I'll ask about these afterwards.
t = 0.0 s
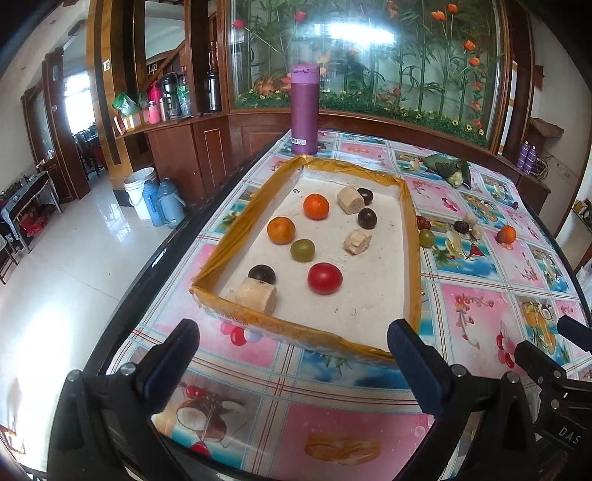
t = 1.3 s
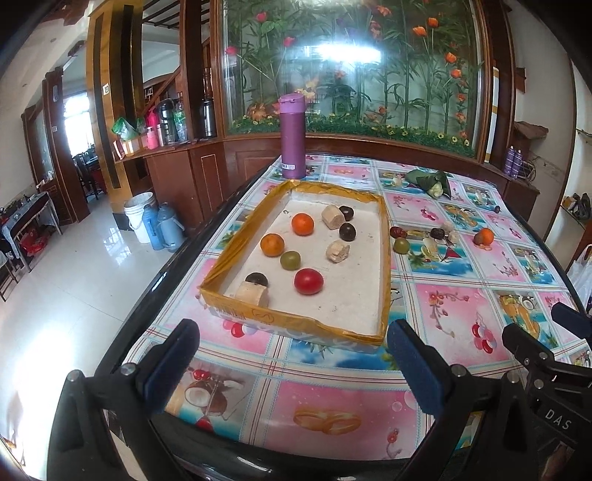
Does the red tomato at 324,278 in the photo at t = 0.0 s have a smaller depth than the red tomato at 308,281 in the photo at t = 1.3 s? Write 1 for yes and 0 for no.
1

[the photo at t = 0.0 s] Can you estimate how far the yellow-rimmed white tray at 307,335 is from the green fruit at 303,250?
4 inches

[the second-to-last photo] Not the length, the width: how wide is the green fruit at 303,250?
1 inch

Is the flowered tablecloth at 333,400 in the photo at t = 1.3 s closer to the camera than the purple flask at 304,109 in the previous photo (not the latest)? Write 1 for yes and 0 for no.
1

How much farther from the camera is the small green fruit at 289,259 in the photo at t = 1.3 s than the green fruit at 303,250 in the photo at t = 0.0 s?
2 inches

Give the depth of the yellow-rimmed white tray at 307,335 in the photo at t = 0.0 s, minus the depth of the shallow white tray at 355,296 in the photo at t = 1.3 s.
-4 inches

